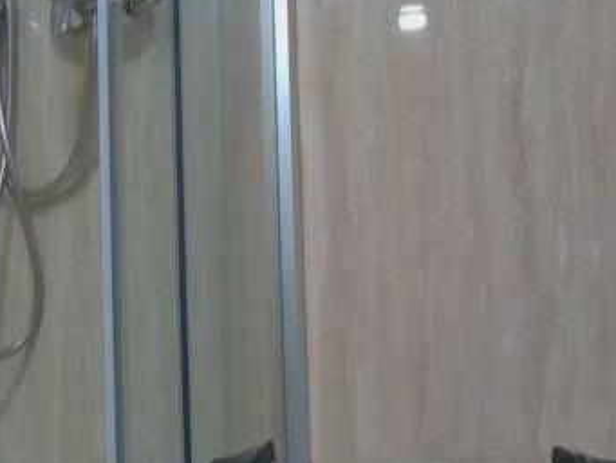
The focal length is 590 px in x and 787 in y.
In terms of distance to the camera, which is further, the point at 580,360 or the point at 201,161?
the point at 580,360

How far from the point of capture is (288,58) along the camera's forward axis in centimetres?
94.5

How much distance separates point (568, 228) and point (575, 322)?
111 millimetres

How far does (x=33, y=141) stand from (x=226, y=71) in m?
0.396

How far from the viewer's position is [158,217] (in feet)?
1.811

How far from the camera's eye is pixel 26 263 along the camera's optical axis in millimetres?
997

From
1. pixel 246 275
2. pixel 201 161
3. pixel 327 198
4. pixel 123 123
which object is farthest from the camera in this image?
pixel 327 198

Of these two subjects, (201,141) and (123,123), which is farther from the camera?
(201,141)

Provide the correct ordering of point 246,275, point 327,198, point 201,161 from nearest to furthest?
point 201,161, point 246,275, point 327,198

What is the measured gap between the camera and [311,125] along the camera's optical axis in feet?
3.154

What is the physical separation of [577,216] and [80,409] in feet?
2.654

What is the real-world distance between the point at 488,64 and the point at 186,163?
0.539 meters

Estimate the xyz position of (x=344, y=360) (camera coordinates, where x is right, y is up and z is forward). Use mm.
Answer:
(55, -150, 907)

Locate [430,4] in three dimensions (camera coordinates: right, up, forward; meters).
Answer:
(0.198, 0.276, 0.945)

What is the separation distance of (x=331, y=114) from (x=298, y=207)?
4.94 inches

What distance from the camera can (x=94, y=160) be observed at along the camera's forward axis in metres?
0.992

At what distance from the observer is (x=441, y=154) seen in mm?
919

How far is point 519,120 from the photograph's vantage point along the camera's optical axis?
2.959 feet

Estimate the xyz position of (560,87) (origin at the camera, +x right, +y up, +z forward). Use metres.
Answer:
(0.400, 0.173, 0.894)

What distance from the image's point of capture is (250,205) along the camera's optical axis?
2.806 feet

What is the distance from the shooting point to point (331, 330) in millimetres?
916

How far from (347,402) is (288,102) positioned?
0.362 metres
